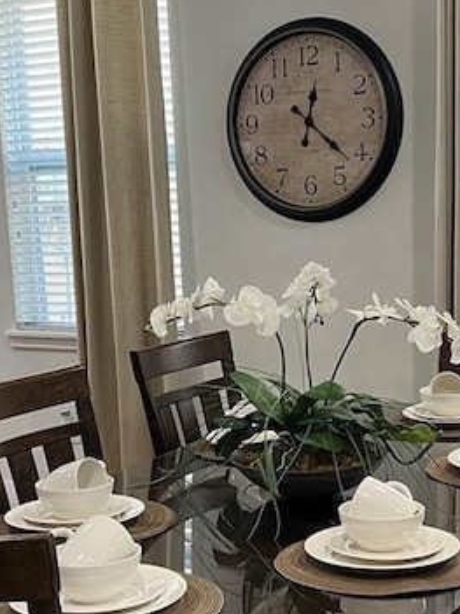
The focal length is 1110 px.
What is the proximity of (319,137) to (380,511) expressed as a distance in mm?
2582

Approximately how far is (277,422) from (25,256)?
10.1ft

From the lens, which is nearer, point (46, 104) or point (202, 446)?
point (202, 446)

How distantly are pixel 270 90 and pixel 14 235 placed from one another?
146 cm

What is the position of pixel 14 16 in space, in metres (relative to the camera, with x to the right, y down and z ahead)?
(-0.92, -1.24, 4.96)

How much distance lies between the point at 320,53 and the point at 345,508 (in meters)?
2.66

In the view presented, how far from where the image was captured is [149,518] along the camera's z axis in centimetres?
217

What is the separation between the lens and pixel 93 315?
4.58 meters

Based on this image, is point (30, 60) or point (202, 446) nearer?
point (202, 446)

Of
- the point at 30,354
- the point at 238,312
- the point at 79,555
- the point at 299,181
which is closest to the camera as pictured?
the point at 79,555

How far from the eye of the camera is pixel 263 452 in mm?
2231

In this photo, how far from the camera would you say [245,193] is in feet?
14.4

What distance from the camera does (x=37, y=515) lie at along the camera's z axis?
2098 mm

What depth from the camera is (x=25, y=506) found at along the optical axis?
2.16 meters

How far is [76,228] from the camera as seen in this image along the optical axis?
457 cm

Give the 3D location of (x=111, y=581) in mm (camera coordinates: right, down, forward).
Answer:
(-177, 409, 1634)

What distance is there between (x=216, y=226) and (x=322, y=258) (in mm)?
490

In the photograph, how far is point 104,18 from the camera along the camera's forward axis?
174 inches

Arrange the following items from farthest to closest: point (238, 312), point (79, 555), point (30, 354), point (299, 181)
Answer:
point (30, 354)
point (299, 181)
point (238, 312)
point (79, 555)

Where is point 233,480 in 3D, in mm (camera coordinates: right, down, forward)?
(8, 395, 2500)

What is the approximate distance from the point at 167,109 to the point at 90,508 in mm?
2697

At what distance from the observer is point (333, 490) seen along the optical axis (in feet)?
7.03

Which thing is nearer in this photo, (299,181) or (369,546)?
(369,546)
